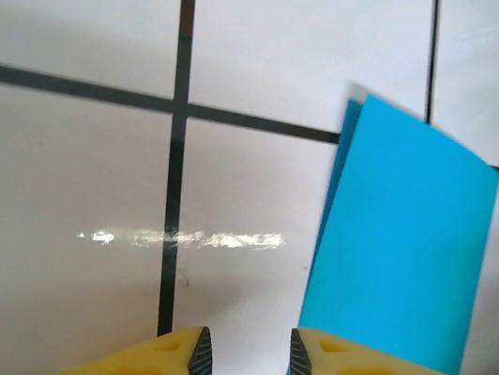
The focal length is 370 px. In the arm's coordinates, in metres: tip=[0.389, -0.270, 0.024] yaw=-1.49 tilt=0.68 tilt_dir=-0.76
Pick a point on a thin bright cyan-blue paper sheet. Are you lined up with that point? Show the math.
Thin bright cyan-blue paper sheet: at (404, 225)
Spot straight below the gripper: (225, 327)
Offset right in the image ≈ 0.074 m
Offset up in the image ≈ 0.026 m
Image right, in the arm's axes = (cos(yaw), sin(yaw)) = (cos(-1.49), sin(-1.49)) = (0.081, -0.997)
Image up, in the arm's axes = (-sin(yaw), cos(yaw)) = (0.997, 0.081)
Move = offset right · image right + offset up · image up = 0.074 · (0.081, -0.997) + 0.026 · (0.997, 0.081) = (0.032, -0.072) m
Goal = tip + move = (0.389, -0.270) + (0.032, -0.072) = (0.421, -0.342) m
Distance to move = √(0.032² + (-0.072)²) = 0.079 m
Lined up (within 0.02 m)? 0.079 ≥ 0.02, so no
